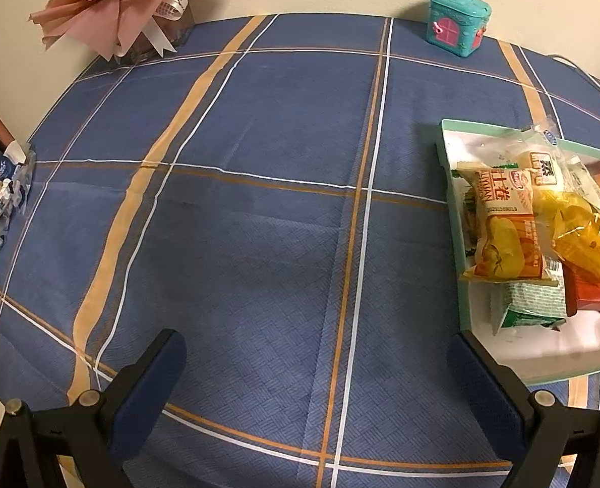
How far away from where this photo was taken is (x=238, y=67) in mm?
365

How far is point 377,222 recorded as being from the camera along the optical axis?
241 millimetres

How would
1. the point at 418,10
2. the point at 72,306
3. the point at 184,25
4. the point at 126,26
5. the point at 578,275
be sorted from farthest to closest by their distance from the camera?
the point at 184,25
the point at 418,10
the point at 126,26
the point at 72,306
the point at 578,275

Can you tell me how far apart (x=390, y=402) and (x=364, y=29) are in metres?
0.48

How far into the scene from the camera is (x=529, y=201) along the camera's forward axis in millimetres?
161

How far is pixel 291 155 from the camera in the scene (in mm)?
282

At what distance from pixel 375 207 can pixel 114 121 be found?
0.38 meters

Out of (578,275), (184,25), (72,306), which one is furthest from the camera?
(184,25)

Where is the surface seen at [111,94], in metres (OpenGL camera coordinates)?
(-0.317, 0.248, -0.403)

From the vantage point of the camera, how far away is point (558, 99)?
0.942 feet

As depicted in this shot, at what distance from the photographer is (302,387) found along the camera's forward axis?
19.3 cm

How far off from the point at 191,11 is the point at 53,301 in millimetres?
557

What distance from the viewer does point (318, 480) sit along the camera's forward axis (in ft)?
0.53

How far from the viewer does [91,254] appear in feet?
0.86

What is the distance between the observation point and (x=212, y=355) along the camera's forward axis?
0.21 metres

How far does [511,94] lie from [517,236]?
0.27 meters

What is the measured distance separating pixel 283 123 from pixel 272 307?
0.616 feet

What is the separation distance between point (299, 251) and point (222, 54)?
349 mm

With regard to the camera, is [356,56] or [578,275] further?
[356,56]

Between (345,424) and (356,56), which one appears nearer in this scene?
(345,424)

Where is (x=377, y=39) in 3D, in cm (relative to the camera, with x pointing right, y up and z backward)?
(10.8, 29.7, -36.7)

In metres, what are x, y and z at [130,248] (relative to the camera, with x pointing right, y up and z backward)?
(-0.159, -0.004, -0.260)

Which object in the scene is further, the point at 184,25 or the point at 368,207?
the point at 184,25
